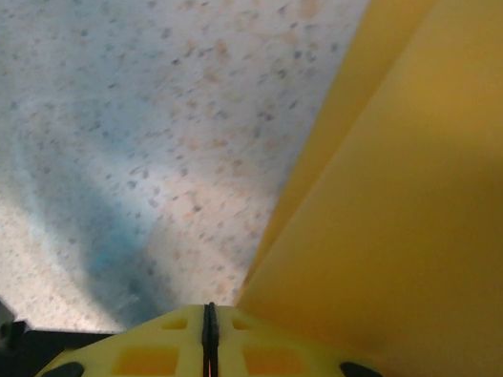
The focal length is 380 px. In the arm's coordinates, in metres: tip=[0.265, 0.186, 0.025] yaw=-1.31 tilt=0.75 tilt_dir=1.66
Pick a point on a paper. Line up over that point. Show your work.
Paper: pixel (413, 200)
Spot straight below the gripper: (254, 290)
Error right in the image ≈ 0.038 m
Error up in the image ≈ 0.043 m
Image right, in the arm's axes = (cos(yaw), sin(yaw)) = (cos(-1.31), sin(-1.31)) = (0.258, -0.966)
Image up, in the arm's axes = (-sin(yaw), cos(yaw)) = (0.966, 0.258)
Move = error right × image right + error up × image up = 0.038 × (0.258, -0.966) + 0.043 × (0.966, 0.258) = (0.051, -0.026) m
Target = tip + move = (0.265, 0.186) + (0.051, -0.026) = (0.316, 0.160) m
Distance to move = √(0.051² + (-0.026)²) = 0.057 m
Already lined up (within 0.02 m)? 0.057 ≥ 0.02, so no
